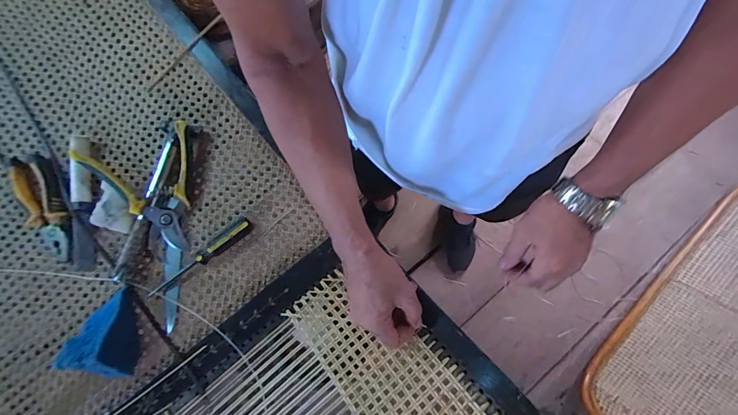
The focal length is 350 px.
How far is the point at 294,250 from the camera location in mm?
507

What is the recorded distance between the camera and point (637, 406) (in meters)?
1.049

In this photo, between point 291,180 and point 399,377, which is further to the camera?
point 291,180

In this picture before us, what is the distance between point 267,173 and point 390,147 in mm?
228

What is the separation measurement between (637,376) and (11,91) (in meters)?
1.652

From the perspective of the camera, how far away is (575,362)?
1.187 metres

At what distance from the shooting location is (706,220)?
1288 mm

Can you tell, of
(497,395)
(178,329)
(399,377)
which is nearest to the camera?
(497,395)

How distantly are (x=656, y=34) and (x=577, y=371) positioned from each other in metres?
1.260

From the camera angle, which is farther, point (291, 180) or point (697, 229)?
point (697, 229)

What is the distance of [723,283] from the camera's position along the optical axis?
3.798 feet

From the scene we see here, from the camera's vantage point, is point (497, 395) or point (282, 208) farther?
point (282, 208)

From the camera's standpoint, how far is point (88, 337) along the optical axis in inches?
17.24

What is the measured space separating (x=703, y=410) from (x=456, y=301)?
73.1 centimetres

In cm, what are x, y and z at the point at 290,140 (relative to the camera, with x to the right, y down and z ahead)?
(-7.9, -6.8, 35.3)

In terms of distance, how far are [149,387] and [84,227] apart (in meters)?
0.239

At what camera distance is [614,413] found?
105.0cm

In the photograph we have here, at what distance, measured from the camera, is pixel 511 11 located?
0.196 m

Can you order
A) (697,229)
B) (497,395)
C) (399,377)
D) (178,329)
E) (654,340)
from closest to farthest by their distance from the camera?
(497,395)
(399,377)
(178,329)
(654,340)
(697,229)

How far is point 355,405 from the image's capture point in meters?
0.421

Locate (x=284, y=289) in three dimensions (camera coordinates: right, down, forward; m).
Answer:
(-0.121, 0.119, 0.501)

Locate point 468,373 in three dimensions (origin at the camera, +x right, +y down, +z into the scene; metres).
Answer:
(0.116, 0.193, 0.404)

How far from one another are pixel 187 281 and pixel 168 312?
47 millimetres
